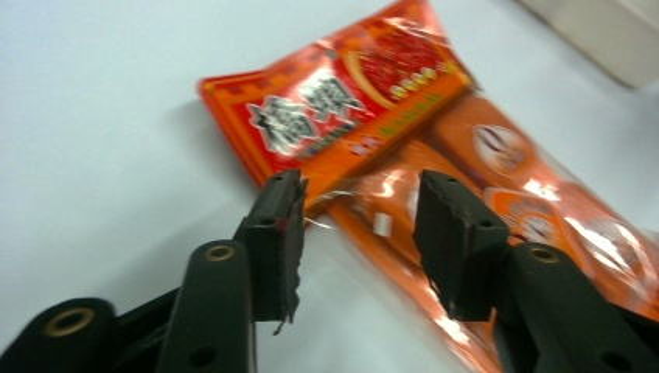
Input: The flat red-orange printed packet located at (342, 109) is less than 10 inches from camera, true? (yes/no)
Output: Yes
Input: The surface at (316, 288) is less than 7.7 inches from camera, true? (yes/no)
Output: Yes
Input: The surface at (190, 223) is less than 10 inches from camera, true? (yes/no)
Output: Yes
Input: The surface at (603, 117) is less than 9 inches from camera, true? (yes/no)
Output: No
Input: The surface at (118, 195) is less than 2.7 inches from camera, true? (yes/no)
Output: No
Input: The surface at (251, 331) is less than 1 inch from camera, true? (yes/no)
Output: No
